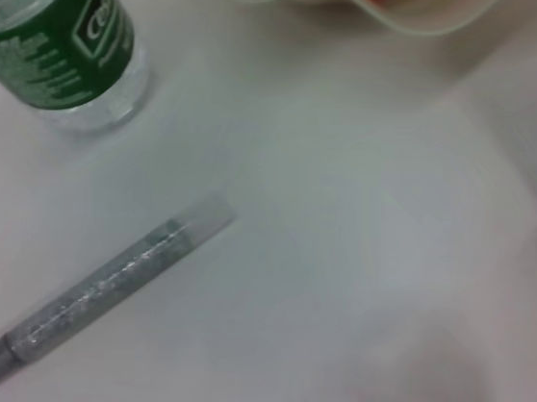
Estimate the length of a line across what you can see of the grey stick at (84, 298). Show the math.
Real size ≈ 1.6 cm
Opposite edges: (75, 284), (98, 317)
Size in pixels = √((98 − 75)² + (317 − 284)²) = 40 px
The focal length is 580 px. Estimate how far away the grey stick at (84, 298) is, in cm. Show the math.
Distance = focal length × real size ÷ size in pixels = 580 × 1.6 ÷ 40 = 23.2 cm
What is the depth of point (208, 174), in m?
0.246
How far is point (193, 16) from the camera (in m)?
0.276
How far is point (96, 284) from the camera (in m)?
0.227
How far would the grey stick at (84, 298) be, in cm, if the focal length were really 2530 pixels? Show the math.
Distance = focal length × real size ÷ size in pixels = 2530 × 1.6 ÷ 40 = 101.2 cm
